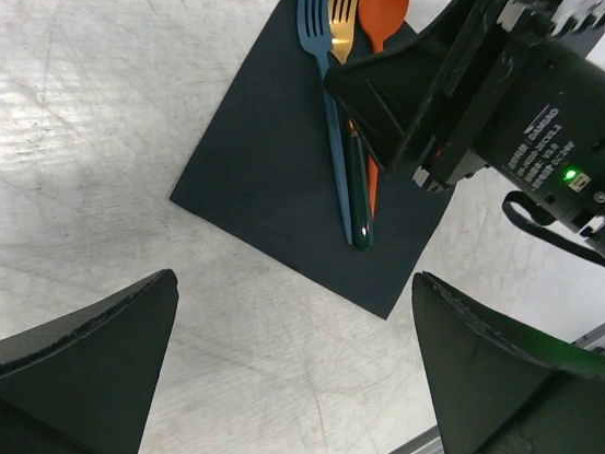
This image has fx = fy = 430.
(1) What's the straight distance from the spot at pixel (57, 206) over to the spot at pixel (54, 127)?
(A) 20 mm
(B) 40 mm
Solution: B
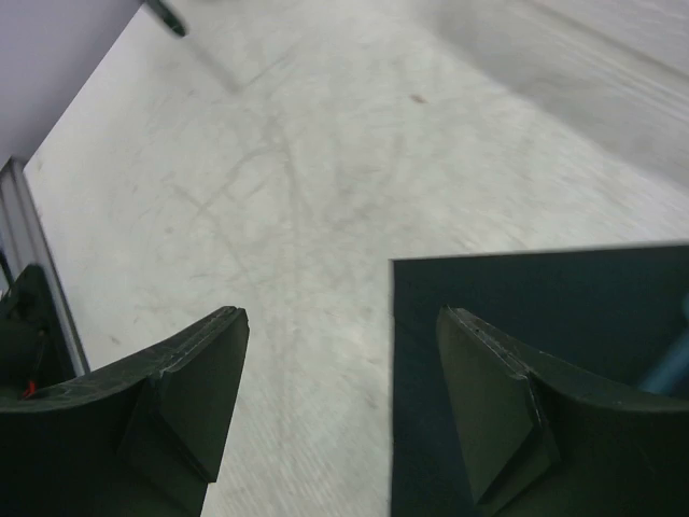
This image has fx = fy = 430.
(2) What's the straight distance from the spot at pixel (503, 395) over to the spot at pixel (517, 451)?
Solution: 11 mm
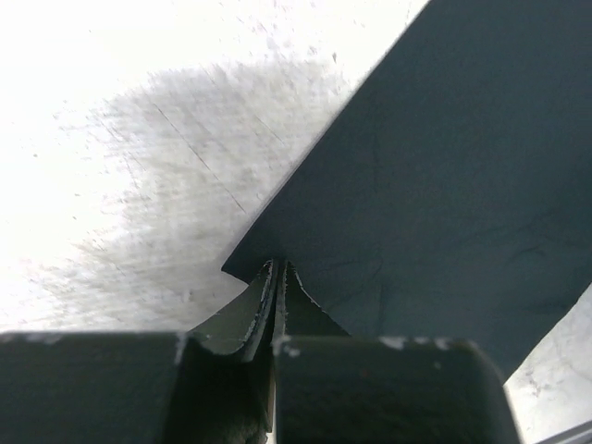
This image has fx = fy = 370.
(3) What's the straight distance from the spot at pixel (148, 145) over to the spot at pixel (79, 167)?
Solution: 23 mm
